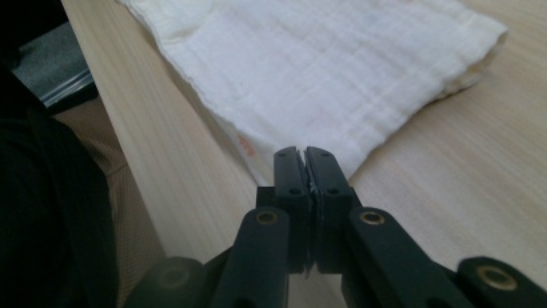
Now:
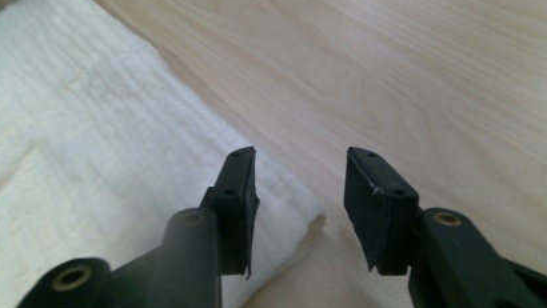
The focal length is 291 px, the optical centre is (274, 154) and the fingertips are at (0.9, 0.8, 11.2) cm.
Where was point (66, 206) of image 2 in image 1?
[251, 47]
